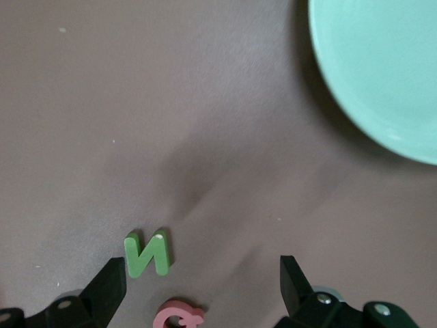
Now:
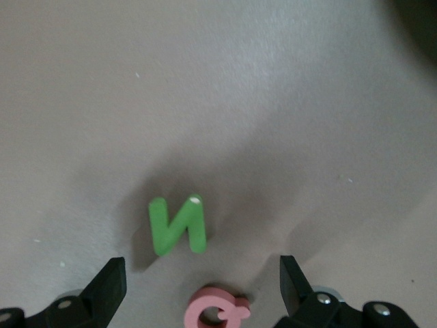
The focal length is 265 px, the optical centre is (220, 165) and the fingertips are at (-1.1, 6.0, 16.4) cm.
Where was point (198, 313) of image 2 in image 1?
[163, 320]
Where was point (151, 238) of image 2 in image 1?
[126, 264]
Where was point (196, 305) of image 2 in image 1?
[162, 315]
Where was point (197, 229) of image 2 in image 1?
[161, 257]
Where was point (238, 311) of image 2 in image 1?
[194, 318]
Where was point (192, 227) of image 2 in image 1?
[157, 256]
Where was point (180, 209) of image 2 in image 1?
[148, 243]
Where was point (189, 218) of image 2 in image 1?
[155, 249]
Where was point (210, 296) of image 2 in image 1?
[173, 307]
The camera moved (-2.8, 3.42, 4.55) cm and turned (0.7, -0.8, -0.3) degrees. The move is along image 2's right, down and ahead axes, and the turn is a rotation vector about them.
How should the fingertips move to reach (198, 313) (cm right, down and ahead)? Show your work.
Match in image 1: (163, 320)
Lens distortion: small
Without the rotation = (163, 320) rotated by (-0.7, 0.8, 0.3) degrees = (166, 324)
Shift in x = 166 − 198 = -32 px
Pixels from centre = 166 − 220 = -54 px
Depth = (focal length × move right − pixels from centre × move ahead) ÷ shift = (265 × (-2.8) − (-54) × 4.55) ÷ (-32) = (-742 − (-245.7)) ÷ (-32) = -496.3 ÷ (-32) = 15.5 cm
Right of the camera = (x − centre x) × depth ÷ focal length = (198 − 220) × 15.5 ÷ 265 = -1.3 cm
Down from the camera = (y − centre y) × depth ÷ focal length = (313 − 165) × 15.5 ÷ 265 = 8.7 cm
From the fingertips = (right, down, depth) − fingertips = (-1.3, 8.7, 15.5) − (-1.1, 6.0, 16.4) = (-0.2, 2.7, -0.9) cm
Would closing now pinch that exact spot? no
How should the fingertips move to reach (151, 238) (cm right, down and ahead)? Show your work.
Match in image 1: (126, 264)
Lens distortion: small
Without the rotation = (126, 264) rotated by (-0.7, 0.8, 0.3) degrees = (129, 267)
Shift in y = 267 − 238 = 29 px
Pixels from centre = 267 − 165 = 102 px
Depth = (focal length × move down − pixels from centre × move ahead) ÷ shift = (265 × 3.42 − 102 × 4.55) ÷ 29 = (906.3 − 464.1) ÷ 29 = 442.2 ÷ 29 = 15.2 cm
Right of the camera = (x − centre x) × depth ÷ focal length = (151 − 220) × 15.2 ÷ 265 = -4.0 cm
Down from the camera = (y − centre y) × depth ÷ focal length = (238 − 165) × 15.2 ÷ 265 = 4.2 cm
From the fingertips = (right, down, depth) − fingertips = (-4.0, 4.2, 15.2) − (-1.1, 6.0, 16.4) = (-2.9, -1.8, -1.2) cm
Would closing now pinch that exact spot? no
